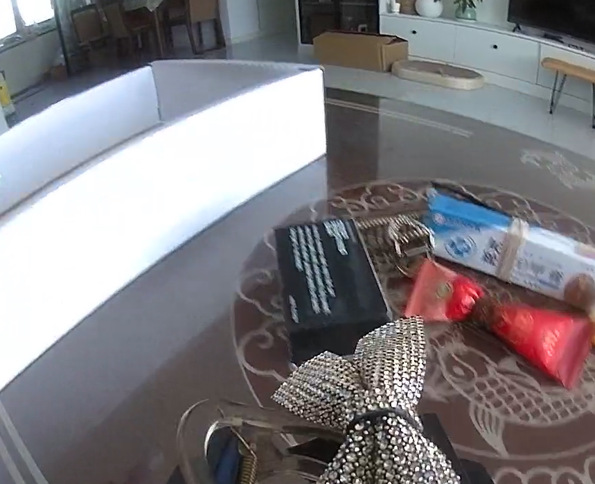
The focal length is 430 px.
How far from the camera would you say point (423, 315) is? 26.1 cm
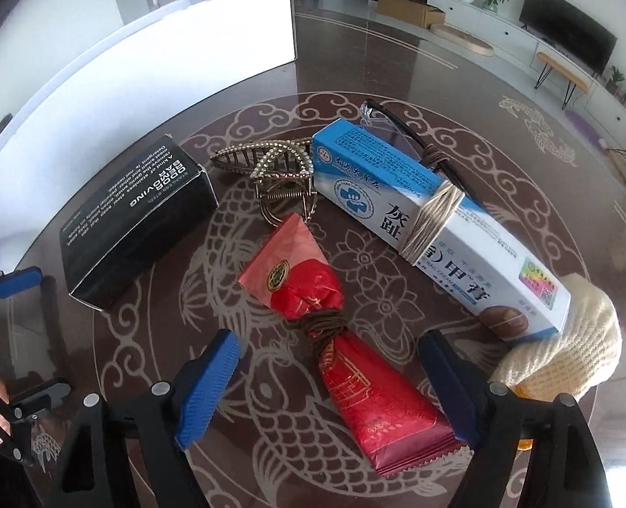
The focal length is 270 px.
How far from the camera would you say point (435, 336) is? 9.9 cm
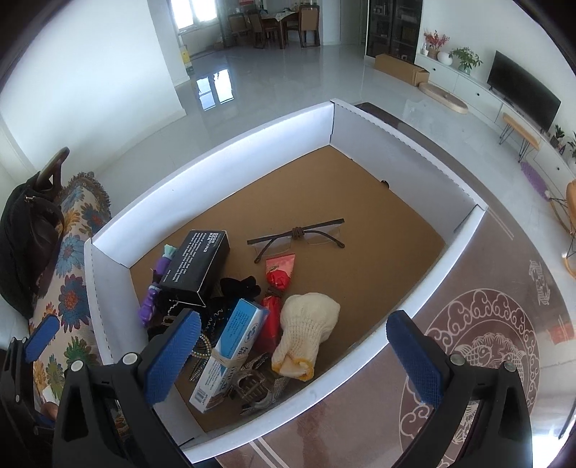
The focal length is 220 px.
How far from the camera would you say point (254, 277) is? 27.9 cm
